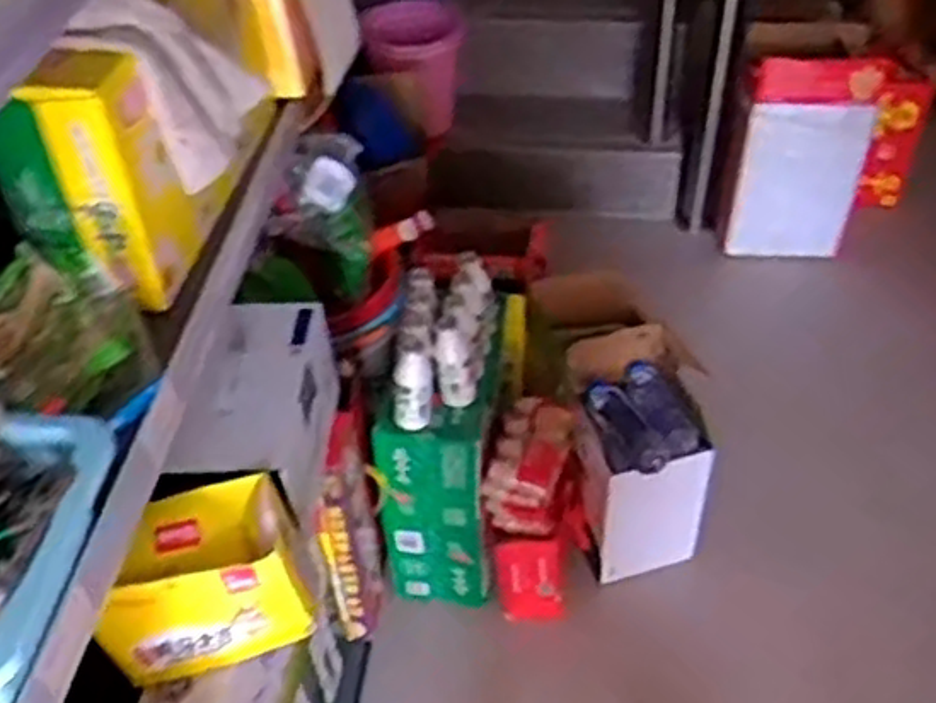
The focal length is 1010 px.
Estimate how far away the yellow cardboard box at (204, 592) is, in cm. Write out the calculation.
Endpoints: (94, 638), (308, 571)
Real span ≈ 22.6 cm
Span in pixels = √((308 − 94)² + (638 − 571)²) = 224 px
Depth = focal length × real span ÷ span in pixels = 1010 × 22.6 ÷ 224 = 101.9 cm
